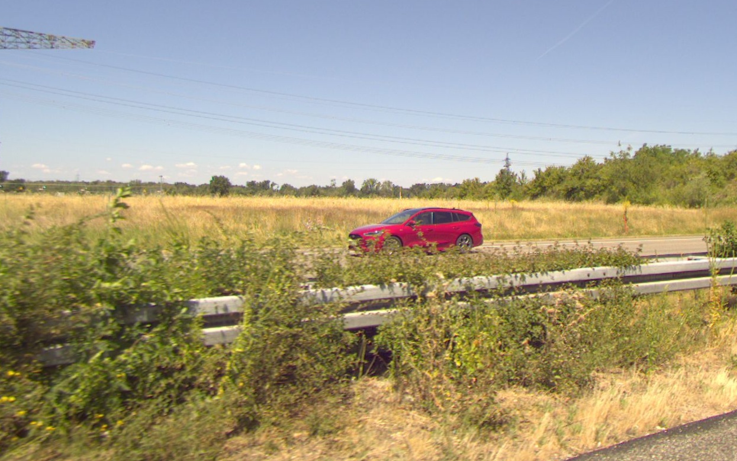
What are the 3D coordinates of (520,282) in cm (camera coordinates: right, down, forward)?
(137, 45, 520)

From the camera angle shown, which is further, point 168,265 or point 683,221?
point 683,221

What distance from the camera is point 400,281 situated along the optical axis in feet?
14.8

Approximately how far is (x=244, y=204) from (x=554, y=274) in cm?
2456

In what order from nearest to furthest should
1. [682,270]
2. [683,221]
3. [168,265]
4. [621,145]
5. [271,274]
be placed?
[168,265] → [271,274] → [682,270] → [683,221] → [621,145]

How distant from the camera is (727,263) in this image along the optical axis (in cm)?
665

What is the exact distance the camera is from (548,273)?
526 cm

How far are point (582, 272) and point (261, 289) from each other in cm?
313

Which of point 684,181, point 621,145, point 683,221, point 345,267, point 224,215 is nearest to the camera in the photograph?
point 345,267

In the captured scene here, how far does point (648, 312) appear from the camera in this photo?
18.7 ft

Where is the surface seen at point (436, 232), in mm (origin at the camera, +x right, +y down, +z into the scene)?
(2196, 46, 18612)

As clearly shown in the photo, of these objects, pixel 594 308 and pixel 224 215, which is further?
pixel 224 215

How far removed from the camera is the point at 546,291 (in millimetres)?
5187

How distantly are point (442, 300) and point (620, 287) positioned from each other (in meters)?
2.06

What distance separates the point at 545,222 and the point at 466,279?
30412mm

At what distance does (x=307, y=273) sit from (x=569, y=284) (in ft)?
8.35

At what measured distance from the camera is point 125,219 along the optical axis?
22880 mm

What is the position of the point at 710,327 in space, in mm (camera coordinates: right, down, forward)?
(3417, 929, 5710)

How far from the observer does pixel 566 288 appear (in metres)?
4.58

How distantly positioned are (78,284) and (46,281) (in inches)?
8.8

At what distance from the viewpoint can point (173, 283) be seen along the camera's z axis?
3.67 m

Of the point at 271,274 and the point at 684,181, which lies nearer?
the point at 271,274

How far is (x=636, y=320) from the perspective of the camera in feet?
17.1
